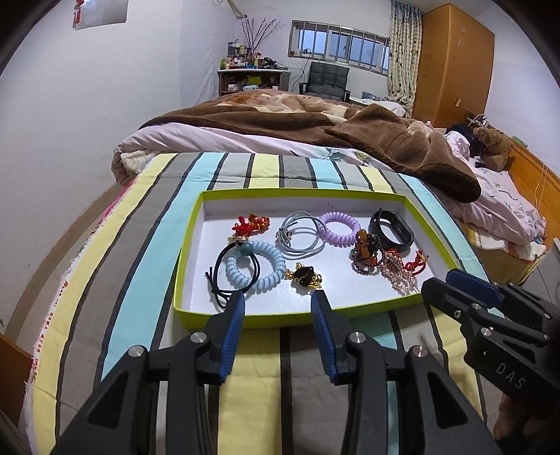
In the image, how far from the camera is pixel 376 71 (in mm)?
1743

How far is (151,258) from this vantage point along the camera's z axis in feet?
0.654

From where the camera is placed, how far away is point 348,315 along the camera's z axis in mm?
160

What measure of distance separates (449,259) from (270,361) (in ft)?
0.726

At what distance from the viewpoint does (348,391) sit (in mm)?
125

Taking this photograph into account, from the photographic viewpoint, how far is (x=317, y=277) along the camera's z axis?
0.185 metres

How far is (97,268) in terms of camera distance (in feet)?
0.583

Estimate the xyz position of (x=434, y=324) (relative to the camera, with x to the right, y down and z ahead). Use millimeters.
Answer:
(162, 86, 165)

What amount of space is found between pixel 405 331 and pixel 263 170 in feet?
0.967

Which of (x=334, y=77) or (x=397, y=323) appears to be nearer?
(x=397, y=323)

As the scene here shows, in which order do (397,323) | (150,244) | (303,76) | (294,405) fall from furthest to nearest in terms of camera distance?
1. (303,76)
2. (150,244)
3. (397,323)
4. (294,405)

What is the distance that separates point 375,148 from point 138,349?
67.4cm

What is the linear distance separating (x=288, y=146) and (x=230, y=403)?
0.540 metres

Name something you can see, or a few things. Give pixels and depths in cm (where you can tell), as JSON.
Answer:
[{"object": "brown blanket", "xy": [315, 126], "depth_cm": 68.8}, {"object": "green-rimmed white tray", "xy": [190, 230], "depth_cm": 19.6}, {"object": "striped cloth", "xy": [116, 265], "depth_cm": 18.6}, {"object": "black wristband", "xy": [390, 230], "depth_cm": 25.8}, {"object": "wooden wardrobe", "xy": [451, 59]}, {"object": "pink bead chain", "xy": [397, 275]}]

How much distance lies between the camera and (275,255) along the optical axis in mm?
203

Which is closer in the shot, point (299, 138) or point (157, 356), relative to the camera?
point (157, 356)

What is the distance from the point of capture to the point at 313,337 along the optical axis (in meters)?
0.159

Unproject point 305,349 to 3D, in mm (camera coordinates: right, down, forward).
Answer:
(23, 84, 152)
